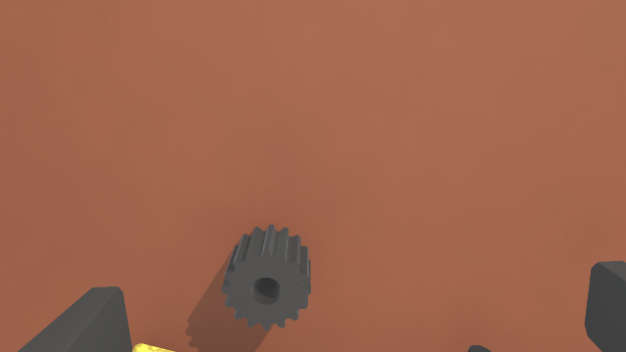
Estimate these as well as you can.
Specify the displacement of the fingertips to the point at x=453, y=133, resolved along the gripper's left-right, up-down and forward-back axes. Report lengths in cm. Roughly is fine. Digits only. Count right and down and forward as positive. 4, -3, 7
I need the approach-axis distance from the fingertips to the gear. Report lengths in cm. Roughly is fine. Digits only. 6
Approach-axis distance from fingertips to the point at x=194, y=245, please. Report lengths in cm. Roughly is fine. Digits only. 8
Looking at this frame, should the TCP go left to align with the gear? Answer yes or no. Yes.
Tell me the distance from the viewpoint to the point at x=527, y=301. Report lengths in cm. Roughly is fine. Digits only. 19
